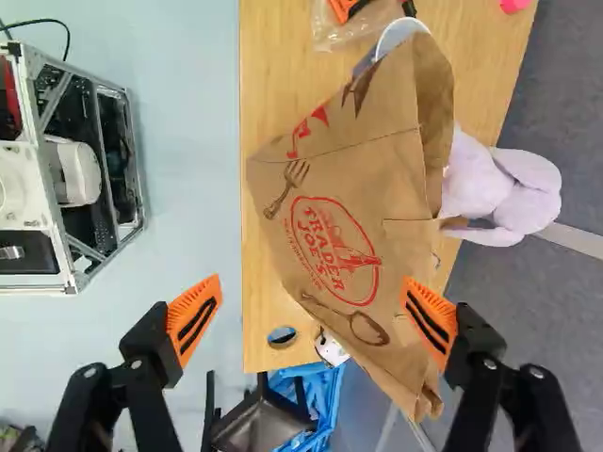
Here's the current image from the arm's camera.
Between the point at column 143, row 79 and the point at column 466, row 201, the one more in the foreground is the point at column 466, row 201.
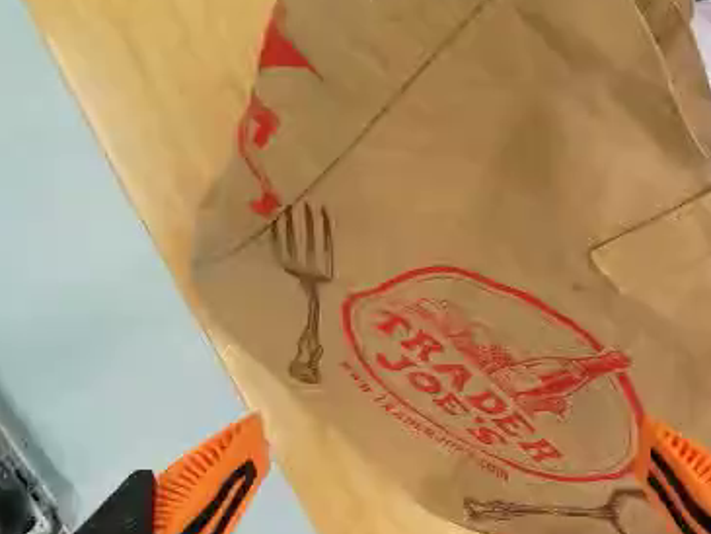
Between the point at column 402, row 494 and the point at column 152, row 361, the one more in the foreground is the point at column 402, row 494.
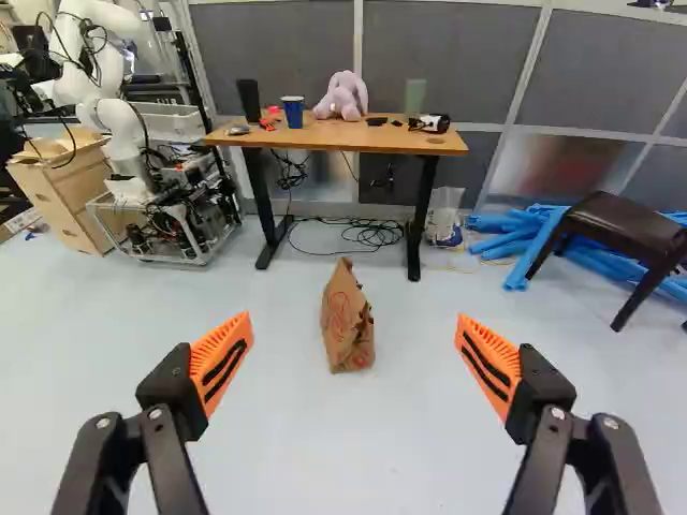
Between the point at column 158, row 187 and the point at column 115, row 415, the one more in the foreground is the point at column 115, row 415.
